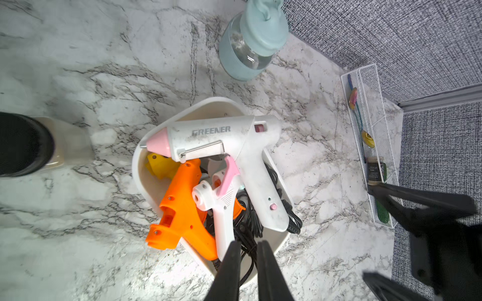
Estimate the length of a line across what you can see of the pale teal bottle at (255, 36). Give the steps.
Actual span ≈ 7.4 cm
Endpoints: (233, 19), (275, 53)
Span in the image = √((275 − 233)² + (53 − 19)²) = 54 px
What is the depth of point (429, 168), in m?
0.582
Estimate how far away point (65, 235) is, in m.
0.202
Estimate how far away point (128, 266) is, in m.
0.232
